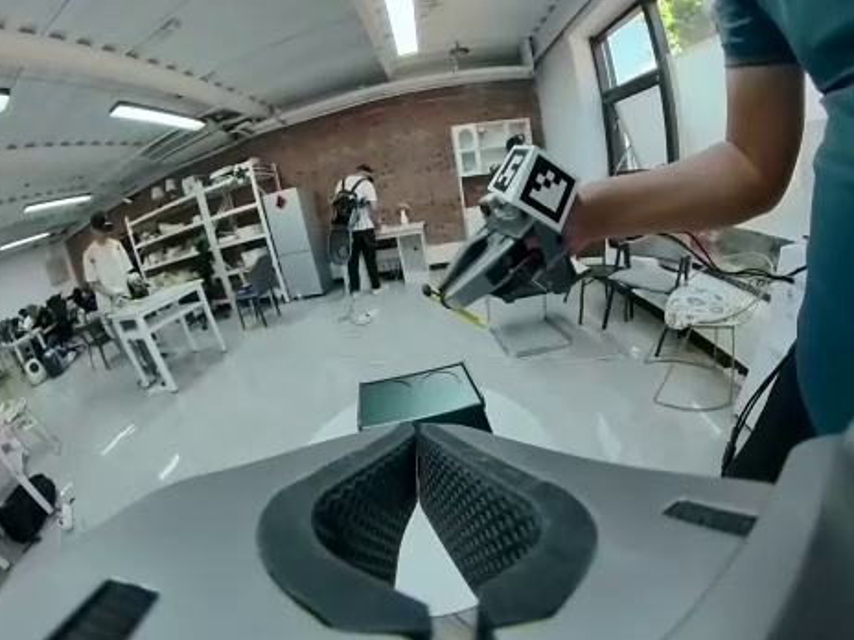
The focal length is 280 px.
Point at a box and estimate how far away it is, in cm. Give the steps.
Pixel: (418, 400)
Edges: (359, 395), (483, 397)
Size in pixels = √((483 − 359)² + (397 − 395)²) = 124 px
Real size ≈ 26.8 cm
Depth = focal length × real size ÷ size in pixels = 280 × 26.8 ÷ 124 = 60.5 cm
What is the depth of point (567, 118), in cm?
297.3
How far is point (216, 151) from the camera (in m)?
3.923
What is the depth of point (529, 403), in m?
1.540
